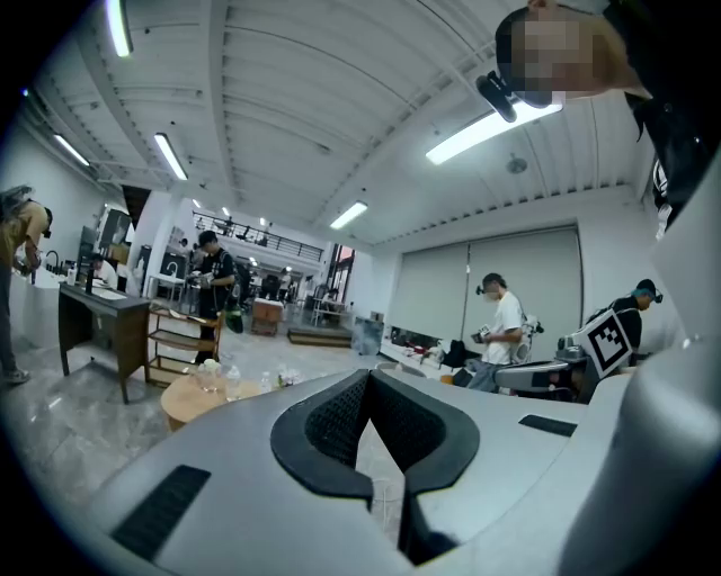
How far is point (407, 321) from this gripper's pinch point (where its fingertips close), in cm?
365.6

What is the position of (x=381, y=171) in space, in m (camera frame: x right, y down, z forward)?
(0.227, -1.516, 2.000)

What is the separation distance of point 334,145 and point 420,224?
213.6cm

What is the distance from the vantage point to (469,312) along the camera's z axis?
254.0cm

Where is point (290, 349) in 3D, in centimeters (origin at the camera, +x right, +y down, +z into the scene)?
(-140.0, 120.2, 297.4)

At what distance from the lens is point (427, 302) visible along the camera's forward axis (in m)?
3.279

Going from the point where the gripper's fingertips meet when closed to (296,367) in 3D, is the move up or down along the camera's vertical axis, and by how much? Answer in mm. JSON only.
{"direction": "down", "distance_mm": 1162}

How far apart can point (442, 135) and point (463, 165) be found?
48.6 cm

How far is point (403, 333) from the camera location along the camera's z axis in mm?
3601

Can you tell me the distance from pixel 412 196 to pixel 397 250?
1.690 metres

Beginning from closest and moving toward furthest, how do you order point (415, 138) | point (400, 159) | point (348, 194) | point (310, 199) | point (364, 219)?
1. point (415, 138)
2. point (400, 159)
3. point (348, 194)
4. point (310, 199)
5. point (364, 219)

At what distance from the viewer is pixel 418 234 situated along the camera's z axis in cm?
345.4

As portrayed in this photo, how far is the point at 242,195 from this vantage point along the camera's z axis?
2.896 metres

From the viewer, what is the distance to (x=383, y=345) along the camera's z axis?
3742 millimetres

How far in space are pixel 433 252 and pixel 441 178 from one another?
5.636ft

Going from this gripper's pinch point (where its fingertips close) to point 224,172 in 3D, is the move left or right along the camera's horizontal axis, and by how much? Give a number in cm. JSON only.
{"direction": "left", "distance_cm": 217.6}

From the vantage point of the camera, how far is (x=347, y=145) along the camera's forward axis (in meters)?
1.660

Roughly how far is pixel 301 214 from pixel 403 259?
2621 mm

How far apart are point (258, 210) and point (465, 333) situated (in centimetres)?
494.6

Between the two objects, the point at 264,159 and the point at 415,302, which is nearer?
the point at 264,159

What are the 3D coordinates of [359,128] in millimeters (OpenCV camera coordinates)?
(-44, -1650, 1409)

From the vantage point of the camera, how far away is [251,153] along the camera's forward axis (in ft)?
5.902

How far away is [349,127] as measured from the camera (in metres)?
1.410

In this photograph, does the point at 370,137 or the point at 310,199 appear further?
the point at 310,199

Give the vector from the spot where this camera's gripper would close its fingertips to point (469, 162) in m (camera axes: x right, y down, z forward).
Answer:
(1.179, -1.454, 1.388)

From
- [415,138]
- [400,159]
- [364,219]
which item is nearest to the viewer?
[415,138]

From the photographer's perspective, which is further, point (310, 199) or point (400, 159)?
point (310, 199)
